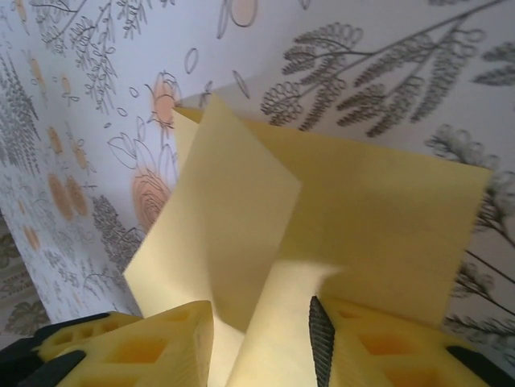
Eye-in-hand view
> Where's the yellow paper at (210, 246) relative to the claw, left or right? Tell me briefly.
The yellow paper at (210, 246)? left.
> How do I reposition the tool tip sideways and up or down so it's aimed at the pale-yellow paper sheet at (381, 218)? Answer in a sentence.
2.7 cm right and 3.6 cm up should do it.
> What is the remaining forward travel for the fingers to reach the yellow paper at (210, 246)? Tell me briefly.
2.4 cm ahead.
